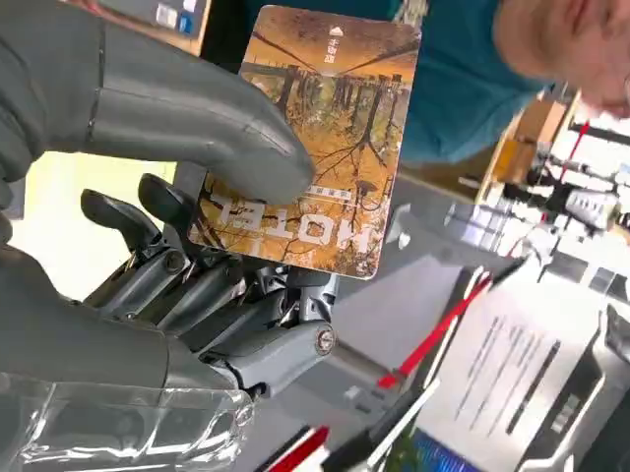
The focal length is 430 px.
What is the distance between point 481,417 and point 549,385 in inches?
34.11

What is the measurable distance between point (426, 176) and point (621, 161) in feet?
11.249

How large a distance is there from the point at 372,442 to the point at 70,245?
0.921 meters

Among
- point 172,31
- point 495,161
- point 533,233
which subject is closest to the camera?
point 172,31

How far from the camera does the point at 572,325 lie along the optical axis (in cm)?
470.3

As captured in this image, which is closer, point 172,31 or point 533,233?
point 172,31

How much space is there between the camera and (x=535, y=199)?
3.915 m

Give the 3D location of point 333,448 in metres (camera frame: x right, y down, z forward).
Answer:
(0.053, 0.634, 1.258)

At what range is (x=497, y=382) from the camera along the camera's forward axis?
16.624ft

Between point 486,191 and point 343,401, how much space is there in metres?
1.551

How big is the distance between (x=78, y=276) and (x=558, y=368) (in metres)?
5.396

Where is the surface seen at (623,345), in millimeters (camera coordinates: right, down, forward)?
(2741, 978, 3839)

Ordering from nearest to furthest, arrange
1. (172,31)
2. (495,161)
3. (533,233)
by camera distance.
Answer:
(172,31), (495,161), (533,233)

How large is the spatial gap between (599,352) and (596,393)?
43.9cm

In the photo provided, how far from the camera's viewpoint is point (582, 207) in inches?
136.33

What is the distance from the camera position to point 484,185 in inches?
90.27

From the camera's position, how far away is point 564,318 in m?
4.735

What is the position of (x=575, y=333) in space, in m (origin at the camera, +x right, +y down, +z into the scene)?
(2.829, 1.067, 4.689)

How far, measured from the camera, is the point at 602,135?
4.808 m

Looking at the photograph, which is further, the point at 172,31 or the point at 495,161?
the point at 495,161

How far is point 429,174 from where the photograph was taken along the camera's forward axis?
2547 millimetres

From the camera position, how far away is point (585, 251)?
470.8cm
